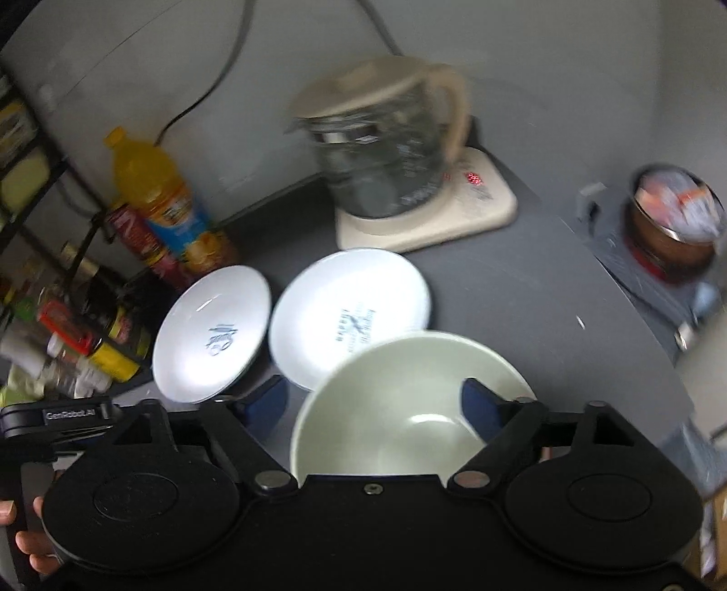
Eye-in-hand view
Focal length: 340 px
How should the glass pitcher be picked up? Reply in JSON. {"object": "glass pitcher", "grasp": "by the handle", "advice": "Lift it straight up off its base, keep it upright and avoid knocking the glass"}
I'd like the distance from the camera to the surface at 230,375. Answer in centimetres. 38cm.
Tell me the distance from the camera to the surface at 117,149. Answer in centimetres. 30cm.
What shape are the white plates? Round
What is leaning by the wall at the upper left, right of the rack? A bottle of yellow-orange liquid
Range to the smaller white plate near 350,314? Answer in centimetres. 37cm.
